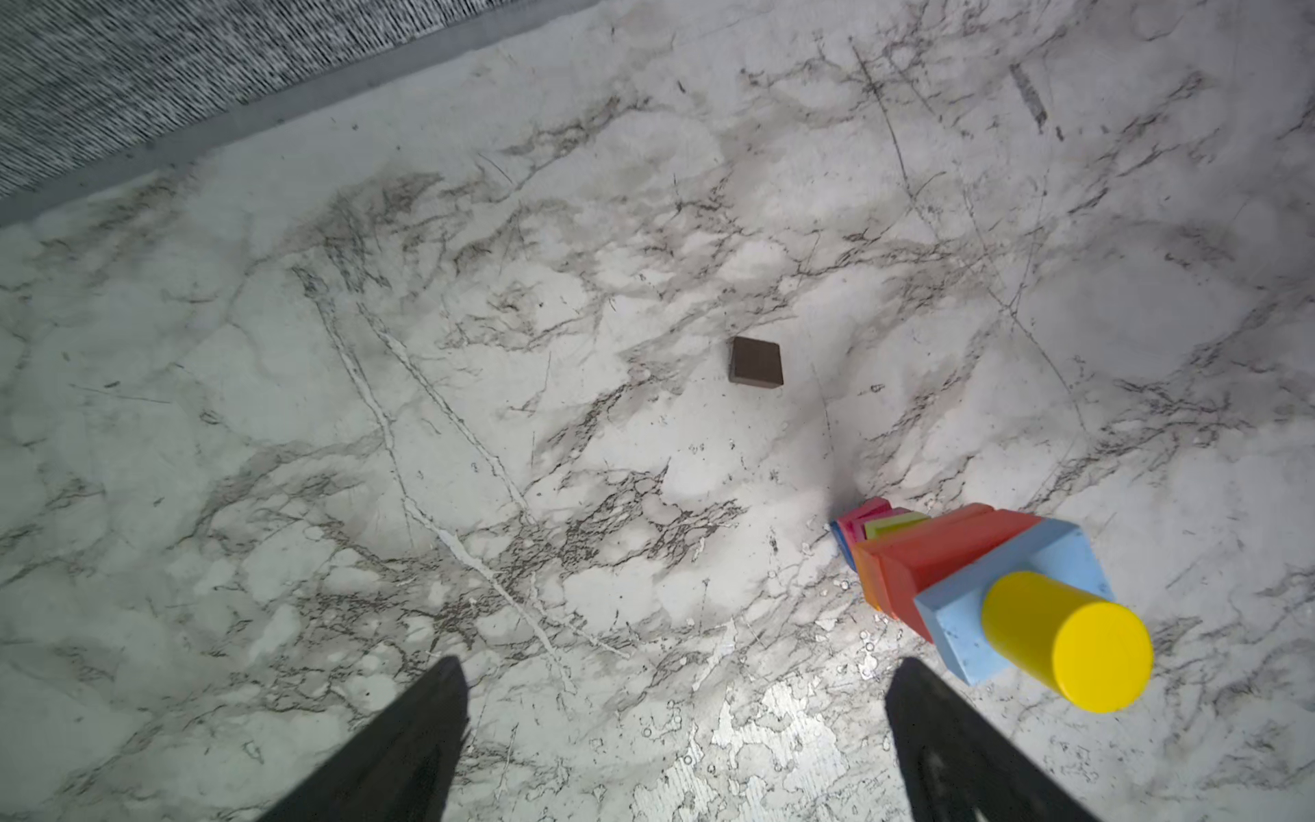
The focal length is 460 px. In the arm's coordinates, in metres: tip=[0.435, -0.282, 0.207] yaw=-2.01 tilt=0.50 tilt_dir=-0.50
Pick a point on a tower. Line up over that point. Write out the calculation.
Tower: pixel (953, 570)
Going straight down, the gripper lands at: (660, 519)
Gap right in the picture ≈ 0.110 m
Gap up in the picture ≈ 0.002 m
Picture right, in the arm's axes = (cos(yaw), sin(yaw)) = (cos(-2.01), sin(-2.01)) = (-0.425, -0.905)
Picture up, in the arm's axes = (-sin(yaw), cos(yaw)) = (0.905, -0.425)
Move = gap right * picture right + gap up * picture up = 0.110 * (-0.425, -0.905) + 0.002 * (0.905, -0.425) = (-0.045, -0.100) m
New position = tip + move = (0.435, -0.282) + (-0.045, -0.100) = (0.390, -0.382) m
Distance to move = sqrt((-0.045)^2 + (-0.100)^2) = 0.110 m
Lined up already (within 0.02 m)? 0.110 >= 0.02, so no
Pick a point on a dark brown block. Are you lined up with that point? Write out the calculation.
Dark brown block: pixel (755, 361)
Going straight down, the gripper lands at: (660, 519)
Gap right in the picture ≈ 0.057 m
Gap up in the picture ≈ 0.092 m
Picture right, in the arm's axes = (cos(yaw), sin(yaw)) = (cos(-2.01), sin(-2.01)) = (-0.425, -0.905)
Picture up, in the arm's axes = (-sin(yaw), cos(yaw)) = (0.905, -0.425)
Move = gap right * picture right + gap up * picture up = 0.057 * (-0.425, -0.905) + 0.092 * (0.905, -0.425) = (0.059, -0.091) m
New position = tip + move = (0.435, -0.282) + (0.059, -0.091) = (0.494, -0.373) m
Distance to move = sqrt(0.059^2 + (-0.091)^2) = 0.108 m
Lined up (within 0.02 m)? 0.108 >= 0.02, so no
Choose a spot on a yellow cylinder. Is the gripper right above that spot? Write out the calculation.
Yellow cylinder: pixel (1066, 642)
Going straight down, the gripper lands at: (660, 519)
Gap right in the picture ≈ 0.113 m
Gap up in the picture ≈ -0.006 m
Picture right, in the arm's axes = (cos(yaw), sin(yaw)) = (cos(-2.01), sin(-2.01)) = (-0.425, -0.905)
Picture up, in the arm's axes = (-sin(yaw), cos(yaw)) = (0.905, -0.425)
Move = gap right * picture right + gap up * picture up = 0.113 * (-0.425, -0.905) + (-0.006) * (0.905, -0.425) = (-0.053, -0.100) m
New position = tip + move = (0.435, -0.282) + (-0.053, -0.100) = (0.382, -0.382) m
Distance to move = sqrt((-0.053)^2 + (-0.100)^2) = 0.113 m
Lined up (within 0.02 m)? 0.113 >= 0.02, so no
